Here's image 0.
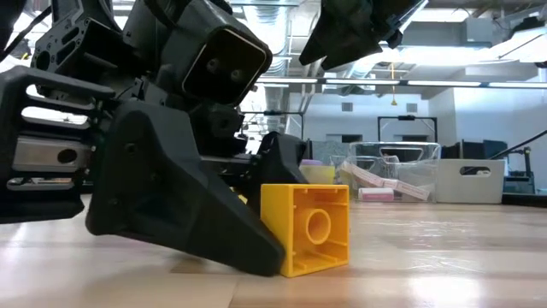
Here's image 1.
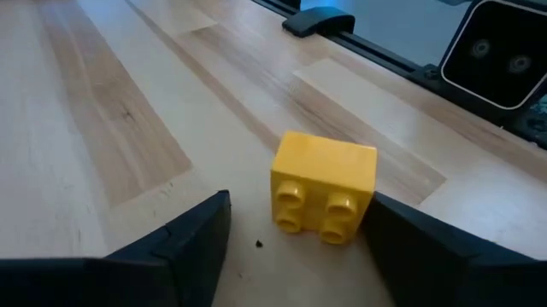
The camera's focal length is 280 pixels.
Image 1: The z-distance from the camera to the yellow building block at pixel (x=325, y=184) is 0.082 metres.
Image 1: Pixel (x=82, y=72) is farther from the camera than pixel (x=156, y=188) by 0.068 metres.
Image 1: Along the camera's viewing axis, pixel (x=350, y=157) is 0.086 metres out.
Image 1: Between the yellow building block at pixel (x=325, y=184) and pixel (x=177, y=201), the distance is 0.067 metres.
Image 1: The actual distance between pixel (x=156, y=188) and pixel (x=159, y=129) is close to 0.040 metres.
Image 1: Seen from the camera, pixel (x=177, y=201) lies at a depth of 0.116 metres.
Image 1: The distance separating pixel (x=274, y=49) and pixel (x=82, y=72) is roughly 0.136 metres.
